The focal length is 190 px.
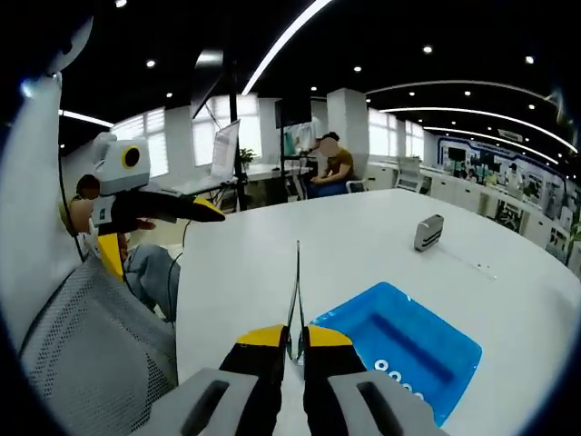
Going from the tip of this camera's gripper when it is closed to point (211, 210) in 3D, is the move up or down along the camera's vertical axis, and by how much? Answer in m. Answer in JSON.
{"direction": "up", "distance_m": 0.089}

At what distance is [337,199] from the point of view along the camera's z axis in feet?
2.64

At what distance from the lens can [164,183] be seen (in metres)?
3.47

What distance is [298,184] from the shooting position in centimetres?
227.2

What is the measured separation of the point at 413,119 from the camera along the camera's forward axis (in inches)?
183.88

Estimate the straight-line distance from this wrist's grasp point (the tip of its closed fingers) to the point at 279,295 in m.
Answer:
0.17

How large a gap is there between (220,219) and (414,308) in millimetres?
261

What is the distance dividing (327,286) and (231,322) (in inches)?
6.26

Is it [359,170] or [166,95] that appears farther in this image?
[166,95]

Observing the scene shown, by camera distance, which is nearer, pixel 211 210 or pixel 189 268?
pixel 211 210

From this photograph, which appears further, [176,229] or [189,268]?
[176,229]

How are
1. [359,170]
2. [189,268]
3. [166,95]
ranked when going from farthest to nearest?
[166,95]
[359,170]
[189,268]

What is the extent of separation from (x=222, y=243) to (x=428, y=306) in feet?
1.50

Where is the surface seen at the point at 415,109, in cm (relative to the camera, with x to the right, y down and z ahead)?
(325.1, -326.5, 354.0)

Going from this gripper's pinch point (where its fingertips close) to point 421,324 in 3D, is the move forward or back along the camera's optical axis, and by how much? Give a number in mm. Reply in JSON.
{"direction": "forward", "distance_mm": 40}

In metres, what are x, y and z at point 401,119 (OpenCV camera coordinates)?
(3.583, -3.719, 4.774)

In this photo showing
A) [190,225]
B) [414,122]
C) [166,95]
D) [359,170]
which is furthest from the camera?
[414,122]

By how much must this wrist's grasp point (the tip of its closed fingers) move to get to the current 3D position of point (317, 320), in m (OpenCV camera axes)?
(0.020, 0.027, 0.053)

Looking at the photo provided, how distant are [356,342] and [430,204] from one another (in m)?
0.82

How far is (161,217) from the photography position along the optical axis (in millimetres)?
213

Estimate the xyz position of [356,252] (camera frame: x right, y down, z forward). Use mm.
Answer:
(136, 43, 396)

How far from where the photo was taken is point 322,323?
0.18 meters

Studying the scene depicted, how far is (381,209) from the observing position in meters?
0.67

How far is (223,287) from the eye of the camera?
30.5cm

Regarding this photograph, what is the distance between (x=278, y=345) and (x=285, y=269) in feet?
0.91

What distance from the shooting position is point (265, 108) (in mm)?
3825

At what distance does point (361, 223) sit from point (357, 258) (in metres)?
0.20
